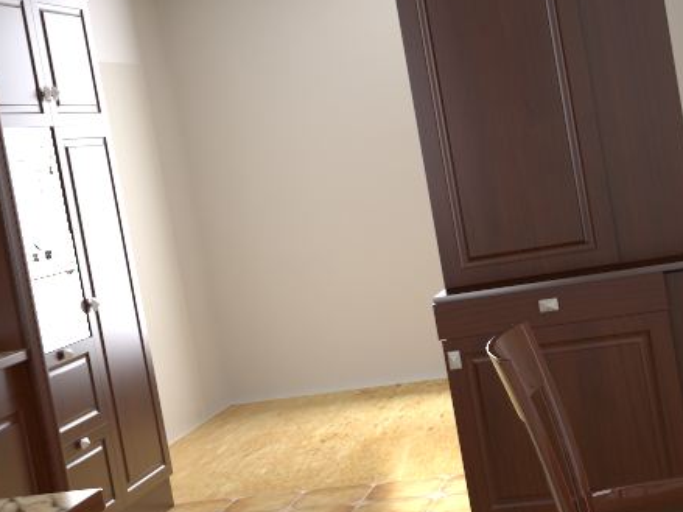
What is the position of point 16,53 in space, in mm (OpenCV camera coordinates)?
(-1113, -693, 4642)

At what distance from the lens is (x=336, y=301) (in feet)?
25.1

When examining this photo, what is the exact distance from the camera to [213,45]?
7663 millimetres

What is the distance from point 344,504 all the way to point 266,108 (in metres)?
3.18

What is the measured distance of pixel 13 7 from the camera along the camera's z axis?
4684mm

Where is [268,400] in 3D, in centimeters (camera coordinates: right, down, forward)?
(-41, 81, 773)

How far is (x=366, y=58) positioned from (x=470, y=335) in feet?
12.5

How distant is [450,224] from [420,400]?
9.86 ft

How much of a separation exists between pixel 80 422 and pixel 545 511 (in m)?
1.68

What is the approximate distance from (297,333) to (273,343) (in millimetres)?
158

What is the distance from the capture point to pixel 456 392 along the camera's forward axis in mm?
3909

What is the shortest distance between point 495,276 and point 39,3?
2.01 metres

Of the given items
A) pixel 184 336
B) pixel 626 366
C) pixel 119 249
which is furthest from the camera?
pixel 184 336

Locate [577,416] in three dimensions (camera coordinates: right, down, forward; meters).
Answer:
(0.65, 0.44, 3.84)

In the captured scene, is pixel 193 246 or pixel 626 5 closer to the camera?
pixel 626 5

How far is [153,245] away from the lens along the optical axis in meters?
7.09

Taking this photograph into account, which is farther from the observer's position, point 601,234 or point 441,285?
point 441,285

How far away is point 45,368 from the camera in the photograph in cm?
435

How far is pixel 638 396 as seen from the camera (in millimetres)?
3793

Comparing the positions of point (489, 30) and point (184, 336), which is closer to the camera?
point (489, 30)

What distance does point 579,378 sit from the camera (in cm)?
383

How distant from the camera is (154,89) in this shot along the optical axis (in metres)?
7.46

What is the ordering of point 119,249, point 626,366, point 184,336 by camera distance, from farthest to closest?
point 184,336 > point 119,249 > point 626,366
